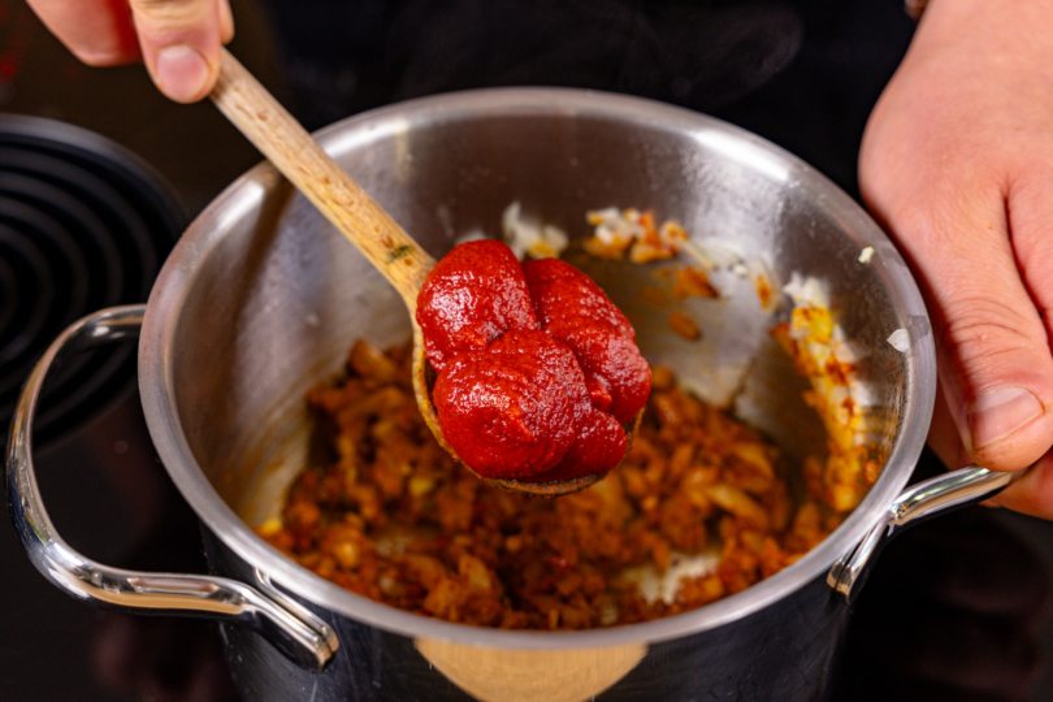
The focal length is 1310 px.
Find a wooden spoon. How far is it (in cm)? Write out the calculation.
Pixel: (351, 225)
Edge pixels: (222, 53), (554, 494)
Apparent size = √((554 - 222)² + (494 - 53)²) = 552 px
Physical size ≈ 15.5 cm
Distance from the camera = focal length · physical size / apparent size = 1310 · 15.5 / 552 = 36.8 cm
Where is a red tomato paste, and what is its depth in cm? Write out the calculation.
Pixel: (529, 365)
Edge pixels: (449, 254), (607, 469)
Apparent size = √((607 - 449)² + (469 - 254)²) = 267 px
Physical size ≈ 7.0 cm
Distance from the camera = focal length · physical size / apparent size = 1310 · 7.0 / 267 = 34.3 cm
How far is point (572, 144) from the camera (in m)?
0.411
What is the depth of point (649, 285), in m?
0.438
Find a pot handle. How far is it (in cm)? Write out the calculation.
Pixel: (910, 516)
Edge pixels: (827, 581), (1022, 472)
Apparent size = √((1022 - 827)² + (581 - 472)²) = 223 px
Physical size ≈ 5.3 cm
Distance from the camera = focal length · physical size / apparent size = 1310 · 5.3 / 223 = 31.1 cm
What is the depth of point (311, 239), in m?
0.403
